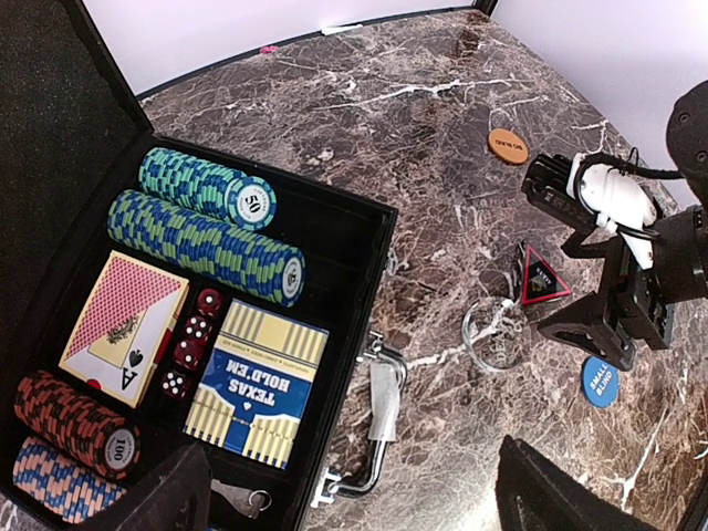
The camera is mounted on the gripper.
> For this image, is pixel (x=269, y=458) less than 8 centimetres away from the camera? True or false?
False
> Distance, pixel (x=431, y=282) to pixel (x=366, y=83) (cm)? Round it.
23 centimetres
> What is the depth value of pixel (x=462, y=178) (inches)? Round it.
14 inches
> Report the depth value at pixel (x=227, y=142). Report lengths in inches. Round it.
13 inches
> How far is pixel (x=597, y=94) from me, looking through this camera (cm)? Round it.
49 centimetres
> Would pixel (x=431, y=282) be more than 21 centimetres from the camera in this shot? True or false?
True
